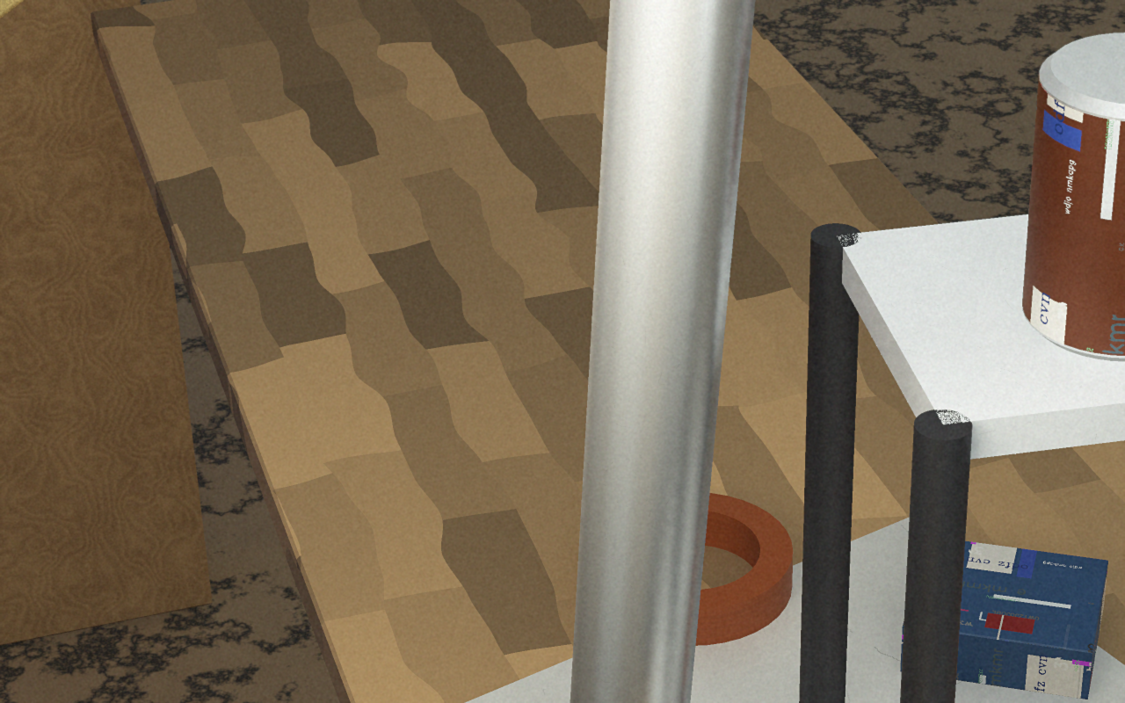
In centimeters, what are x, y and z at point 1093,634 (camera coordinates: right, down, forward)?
(27.3, 14.6, 133.2)

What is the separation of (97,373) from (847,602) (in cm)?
133.4

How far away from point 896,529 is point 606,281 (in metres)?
0.62

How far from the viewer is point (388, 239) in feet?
5.87

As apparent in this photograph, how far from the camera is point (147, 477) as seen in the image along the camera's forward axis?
8.117ft

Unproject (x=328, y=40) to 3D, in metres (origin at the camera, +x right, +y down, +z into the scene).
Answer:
(-0.188, -0.250, 2.079)

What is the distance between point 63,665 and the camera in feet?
8.18

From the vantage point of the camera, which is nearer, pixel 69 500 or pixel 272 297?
pixel 272 297

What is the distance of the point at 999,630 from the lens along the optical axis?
1337 millimetres

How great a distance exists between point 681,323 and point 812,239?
8.80 inches

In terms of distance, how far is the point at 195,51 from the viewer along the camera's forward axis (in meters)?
2.07

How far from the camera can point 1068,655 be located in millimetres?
1325

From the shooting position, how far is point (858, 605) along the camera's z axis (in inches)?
55.56

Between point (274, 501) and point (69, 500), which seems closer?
point (274, 501)

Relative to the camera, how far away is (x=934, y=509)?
981 mm

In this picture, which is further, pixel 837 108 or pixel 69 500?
pixel 837 108

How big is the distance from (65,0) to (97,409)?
410mm

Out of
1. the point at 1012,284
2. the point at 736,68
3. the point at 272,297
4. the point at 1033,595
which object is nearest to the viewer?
the point at 736,68

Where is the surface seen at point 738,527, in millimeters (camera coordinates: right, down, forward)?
(98, 98, 1444)

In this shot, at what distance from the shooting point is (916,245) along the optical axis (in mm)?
1094

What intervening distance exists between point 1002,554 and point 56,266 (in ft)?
3.89

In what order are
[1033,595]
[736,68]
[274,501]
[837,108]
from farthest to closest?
[837,108]
[274,501]
[1033,595]
[736,68]

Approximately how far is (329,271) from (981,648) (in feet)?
1.95
